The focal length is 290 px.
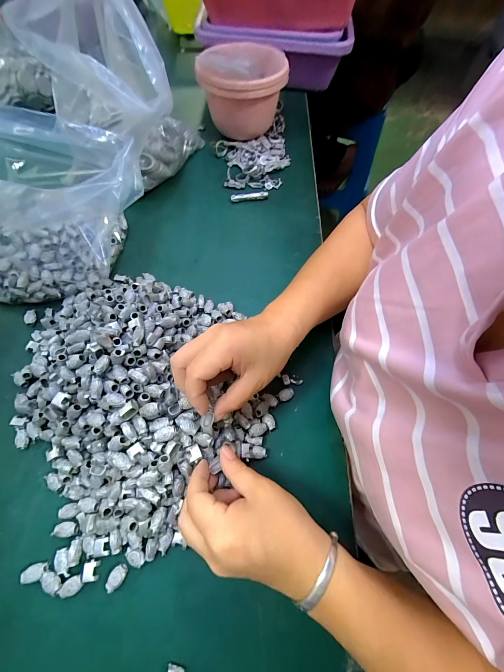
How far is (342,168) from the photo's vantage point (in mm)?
1052

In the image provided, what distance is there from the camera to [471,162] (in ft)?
0.61

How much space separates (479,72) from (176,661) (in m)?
2.47

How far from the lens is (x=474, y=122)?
17.9 cm

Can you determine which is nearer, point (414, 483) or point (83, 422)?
point (414, 483)

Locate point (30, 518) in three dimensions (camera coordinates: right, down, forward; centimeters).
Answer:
(-21.1, 17.4, 27.6)

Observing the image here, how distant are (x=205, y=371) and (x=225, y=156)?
1.418 feet

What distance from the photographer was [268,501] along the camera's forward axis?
0.721 ft

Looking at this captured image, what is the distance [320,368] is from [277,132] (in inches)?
17.75

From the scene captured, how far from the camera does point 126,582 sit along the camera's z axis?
0.25 meters

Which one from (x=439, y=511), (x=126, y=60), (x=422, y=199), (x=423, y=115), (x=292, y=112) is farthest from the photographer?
(x=423, y=115)

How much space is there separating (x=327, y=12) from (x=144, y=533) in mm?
766

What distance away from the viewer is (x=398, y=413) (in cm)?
20.6

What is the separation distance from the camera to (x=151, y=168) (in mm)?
429

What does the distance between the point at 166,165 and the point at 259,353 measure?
1.225 feet

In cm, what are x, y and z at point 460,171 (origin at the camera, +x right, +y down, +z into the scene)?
(13.9, -11.0, 19.3)

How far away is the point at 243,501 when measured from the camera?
0.22 m

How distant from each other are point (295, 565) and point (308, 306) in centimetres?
20.7

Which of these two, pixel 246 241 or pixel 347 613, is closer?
pixel 347 613

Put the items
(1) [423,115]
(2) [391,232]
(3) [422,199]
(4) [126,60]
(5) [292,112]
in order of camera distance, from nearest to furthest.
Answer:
(3) [422,199], (2) [391,232], (4) [126,60], (5) [292,112], (1) [423,115]

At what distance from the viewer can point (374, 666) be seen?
187 mm

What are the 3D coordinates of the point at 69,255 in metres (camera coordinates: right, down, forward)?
(-0.237, -0.105, 0.378)

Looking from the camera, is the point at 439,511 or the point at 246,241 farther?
the point at 246,241
